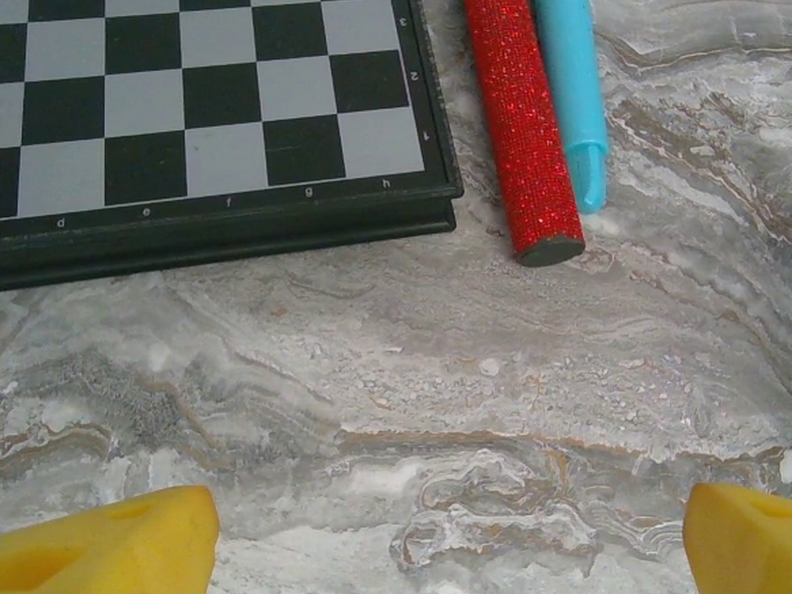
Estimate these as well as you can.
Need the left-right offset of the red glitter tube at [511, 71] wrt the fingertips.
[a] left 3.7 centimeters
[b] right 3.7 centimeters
[b]
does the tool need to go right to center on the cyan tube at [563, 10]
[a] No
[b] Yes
[b]
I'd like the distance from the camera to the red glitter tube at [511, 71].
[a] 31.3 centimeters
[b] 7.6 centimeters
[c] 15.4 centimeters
[a]
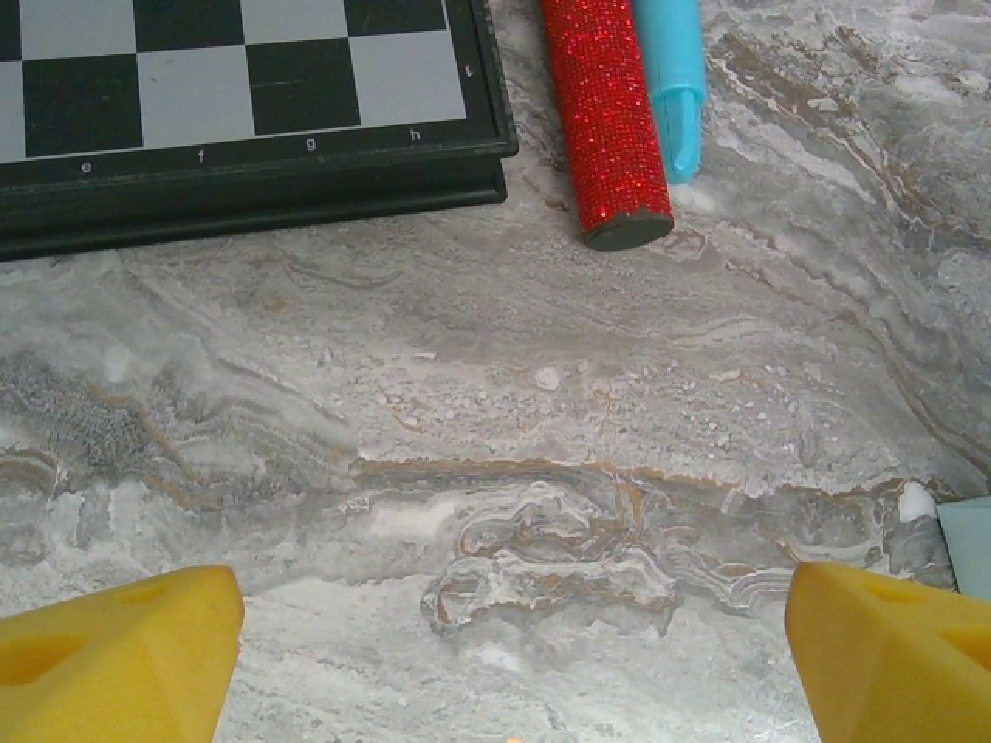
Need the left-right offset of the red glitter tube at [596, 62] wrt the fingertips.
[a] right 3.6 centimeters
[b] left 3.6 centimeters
[a]
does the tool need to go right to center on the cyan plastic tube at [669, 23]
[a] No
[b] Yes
[b]
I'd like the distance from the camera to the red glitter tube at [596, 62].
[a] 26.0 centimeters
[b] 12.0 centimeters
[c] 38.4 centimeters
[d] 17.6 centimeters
[a]
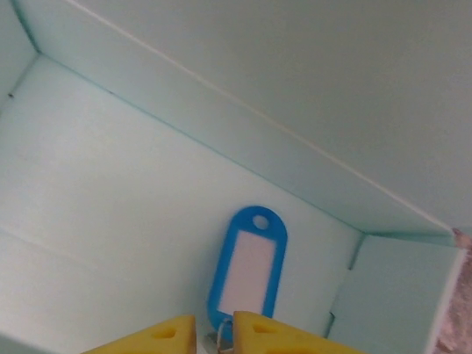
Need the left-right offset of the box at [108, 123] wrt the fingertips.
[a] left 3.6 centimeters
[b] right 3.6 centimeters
[a]
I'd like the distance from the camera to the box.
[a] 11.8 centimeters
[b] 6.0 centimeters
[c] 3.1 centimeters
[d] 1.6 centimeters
[a]
